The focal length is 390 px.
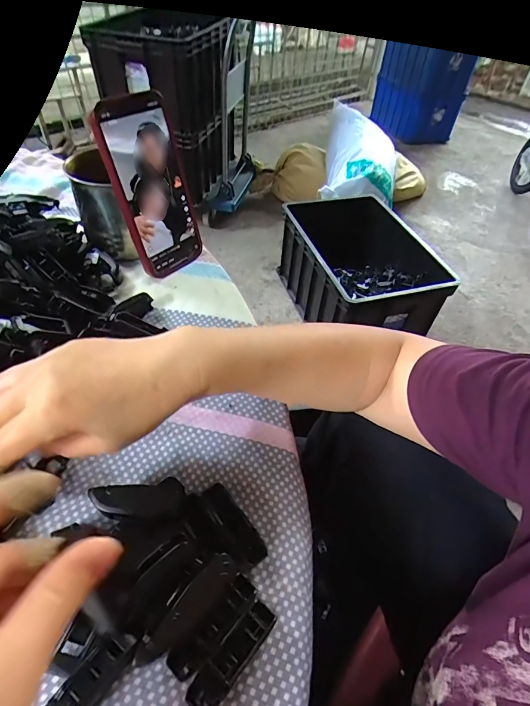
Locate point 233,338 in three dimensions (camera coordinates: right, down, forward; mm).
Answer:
(-21, -10, 266)

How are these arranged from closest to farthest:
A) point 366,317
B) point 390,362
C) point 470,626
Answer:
1. point 470,626
2. point 390,362
3. point 366,317

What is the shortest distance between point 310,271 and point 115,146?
1123 mm

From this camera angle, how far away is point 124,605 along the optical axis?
0.214 metres

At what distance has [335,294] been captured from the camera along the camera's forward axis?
122.8 centimetres

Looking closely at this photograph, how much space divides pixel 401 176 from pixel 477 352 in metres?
2.323

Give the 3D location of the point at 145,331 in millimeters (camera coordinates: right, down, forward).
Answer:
(-108, -19, 352)

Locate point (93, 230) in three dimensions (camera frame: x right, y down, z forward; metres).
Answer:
(-0.186, -0.133, 0.422)

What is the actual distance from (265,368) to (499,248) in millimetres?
2424

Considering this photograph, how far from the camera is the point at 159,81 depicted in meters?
1.555

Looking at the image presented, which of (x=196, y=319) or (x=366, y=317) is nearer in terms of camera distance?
(x=196, y=319)

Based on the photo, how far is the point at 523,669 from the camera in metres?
0.207

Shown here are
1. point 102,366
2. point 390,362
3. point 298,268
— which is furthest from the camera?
point 298,268

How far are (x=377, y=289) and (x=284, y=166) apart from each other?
138.2 cm

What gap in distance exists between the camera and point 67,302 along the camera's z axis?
336 millimetres

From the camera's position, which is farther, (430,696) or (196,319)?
(196,319)

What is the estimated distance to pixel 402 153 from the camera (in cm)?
221.6

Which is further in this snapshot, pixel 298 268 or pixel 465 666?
pixel 298 268

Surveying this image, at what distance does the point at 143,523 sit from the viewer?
0.754 feet

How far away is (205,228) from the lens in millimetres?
2031

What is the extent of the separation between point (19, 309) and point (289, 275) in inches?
55.02

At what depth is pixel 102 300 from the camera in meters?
0.376

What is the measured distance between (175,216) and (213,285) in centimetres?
8.5
